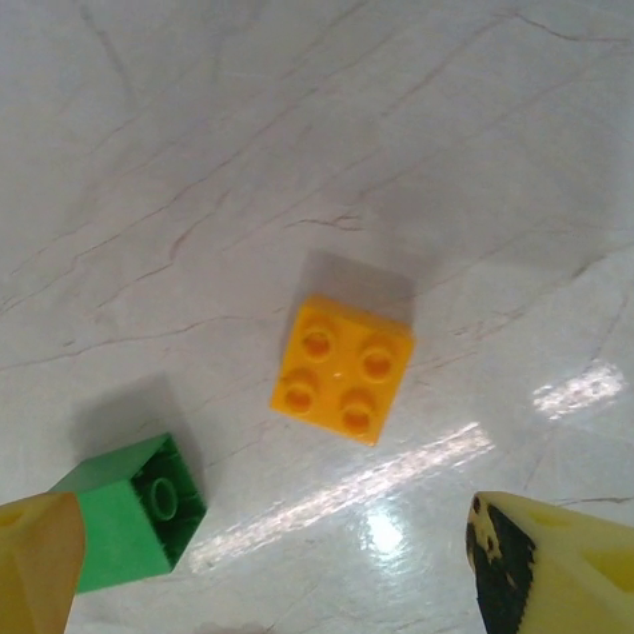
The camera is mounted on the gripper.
Question: If the gripper were directly over the green brick seen at (128, 518) but should be over the orange brick seen at (342, 369), which way should it shift to correct the error, left or right?
Answer: Right

Question: Which edge of the photo, left or right, is the green brick seen at (128, 518) nearer to?
Answer: Left

